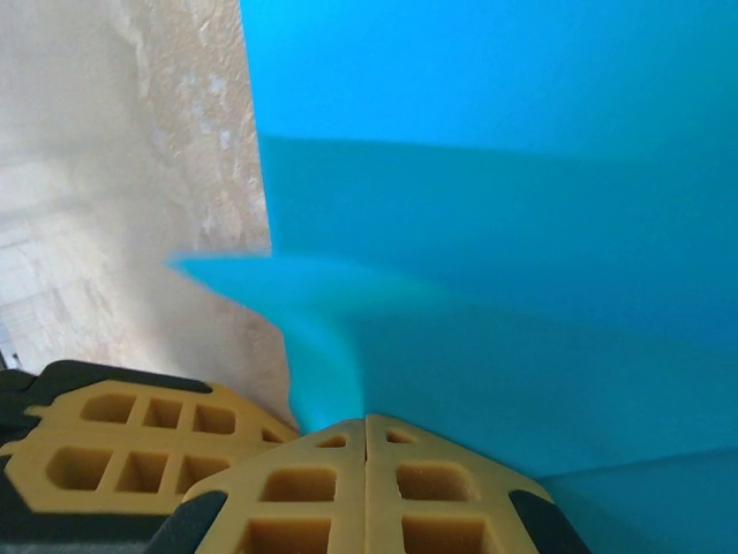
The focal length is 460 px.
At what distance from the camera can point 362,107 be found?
0.067 metres

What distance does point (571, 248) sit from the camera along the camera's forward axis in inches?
2.10

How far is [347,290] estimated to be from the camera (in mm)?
83

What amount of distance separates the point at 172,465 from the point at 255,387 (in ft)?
0.114

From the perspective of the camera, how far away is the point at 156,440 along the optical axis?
99mm

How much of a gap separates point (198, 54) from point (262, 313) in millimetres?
57

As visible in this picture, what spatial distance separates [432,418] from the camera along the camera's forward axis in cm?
8.0

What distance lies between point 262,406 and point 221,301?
0.104 feet

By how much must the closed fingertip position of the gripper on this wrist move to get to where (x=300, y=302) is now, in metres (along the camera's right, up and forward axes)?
(-0.015, 0.028, 0.002)

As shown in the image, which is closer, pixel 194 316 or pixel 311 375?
pixel 311 375

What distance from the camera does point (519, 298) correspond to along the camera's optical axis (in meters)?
0.060

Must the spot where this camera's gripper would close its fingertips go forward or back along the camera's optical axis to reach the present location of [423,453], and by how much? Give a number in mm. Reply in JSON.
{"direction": "back", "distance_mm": 19}

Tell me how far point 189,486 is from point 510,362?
73 mm

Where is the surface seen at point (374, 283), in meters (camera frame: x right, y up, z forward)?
(0.001, -0.002, 0.078)

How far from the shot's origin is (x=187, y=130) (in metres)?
0.105

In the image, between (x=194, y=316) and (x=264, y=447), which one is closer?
(x=264, y=447)

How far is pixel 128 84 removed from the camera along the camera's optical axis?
0.117 meters

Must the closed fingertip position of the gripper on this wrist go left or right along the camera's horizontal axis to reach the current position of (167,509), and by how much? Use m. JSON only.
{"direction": "left", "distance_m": 0.038}

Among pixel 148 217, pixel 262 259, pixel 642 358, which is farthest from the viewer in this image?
pixel 148 217

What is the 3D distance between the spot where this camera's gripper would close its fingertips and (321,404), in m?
0.015

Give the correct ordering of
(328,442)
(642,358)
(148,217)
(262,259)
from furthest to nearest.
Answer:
(148,217), (262,259), (328,442), (642,358)

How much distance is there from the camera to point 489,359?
0.220ft

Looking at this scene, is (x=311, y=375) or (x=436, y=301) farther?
(x=311, y=375)

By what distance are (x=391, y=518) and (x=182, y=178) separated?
93 millimetres

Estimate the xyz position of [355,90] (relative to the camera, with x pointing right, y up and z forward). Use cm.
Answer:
(-0.2, 2.7, 6.6)

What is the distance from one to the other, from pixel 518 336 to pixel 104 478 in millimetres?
82

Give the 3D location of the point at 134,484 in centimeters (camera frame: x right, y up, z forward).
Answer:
(-4.8, -4.3, 9.3)
